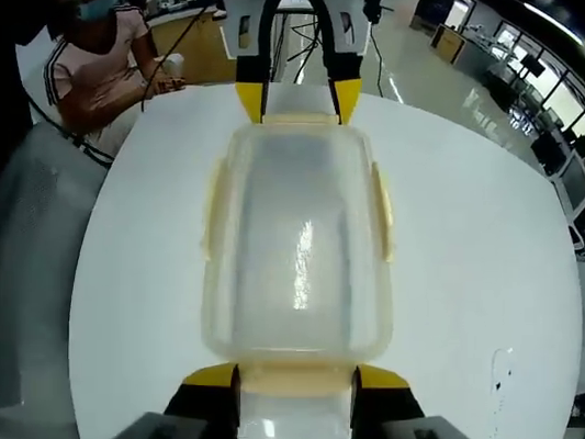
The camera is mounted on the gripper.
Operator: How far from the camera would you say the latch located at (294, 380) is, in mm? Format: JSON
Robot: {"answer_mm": 96}
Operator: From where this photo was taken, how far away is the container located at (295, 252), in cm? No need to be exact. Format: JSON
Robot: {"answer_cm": 22}
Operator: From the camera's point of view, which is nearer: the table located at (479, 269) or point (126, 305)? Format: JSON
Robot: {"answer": "point (126, 305)"}
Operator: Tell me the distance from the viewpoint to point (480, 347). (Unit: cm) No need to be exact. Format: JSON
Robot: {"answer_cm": 19}
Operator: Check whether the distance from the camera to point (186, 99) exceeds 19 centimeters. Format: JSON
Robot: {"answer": true}
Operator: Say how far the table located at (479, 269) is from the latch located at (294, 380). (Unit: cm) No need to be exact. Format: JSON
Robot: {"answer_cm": 29}
